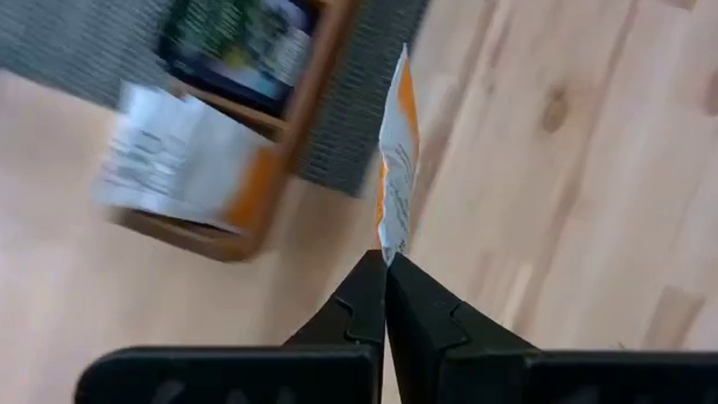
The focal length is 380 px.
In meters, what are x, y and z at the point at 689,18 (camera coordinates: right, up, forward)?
(0.234, 0.130, 0.269)

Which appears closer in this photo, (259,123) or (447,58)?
(259,123)

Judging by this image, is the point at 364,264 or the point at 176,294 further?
the point at 176,294

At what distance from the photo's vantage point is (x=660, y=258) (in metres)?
0.267

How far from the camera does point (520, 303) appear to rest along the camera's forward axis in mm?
264

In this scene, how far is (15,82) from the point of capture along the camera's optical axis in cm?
25.6

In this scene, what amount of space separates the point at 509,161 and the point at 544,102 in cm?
4.9

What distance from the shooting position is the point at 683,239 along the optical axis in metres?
0.267

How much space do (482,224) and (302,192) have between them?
0.416 feet

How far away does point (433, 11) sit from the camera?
264mm

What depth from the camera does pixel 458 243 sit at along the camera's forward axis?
263 millimetres

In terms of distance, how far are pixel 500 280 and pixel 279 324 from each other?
15.6 cm

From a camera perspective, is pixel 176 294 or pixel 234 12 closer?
pixel 234 12

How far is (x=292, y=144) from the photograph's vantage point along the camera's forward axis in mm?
220

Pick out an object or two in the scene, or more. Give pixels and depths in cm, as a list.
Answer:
- white-and-orange sachet (396, 168): 11.3 cm

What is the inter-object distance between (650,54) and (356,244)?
248 mm

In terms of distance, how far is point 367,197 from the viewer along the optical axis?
0.859ft

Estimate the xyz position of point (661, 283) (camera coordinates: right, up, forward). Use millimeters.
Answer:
(215, -58, 267)
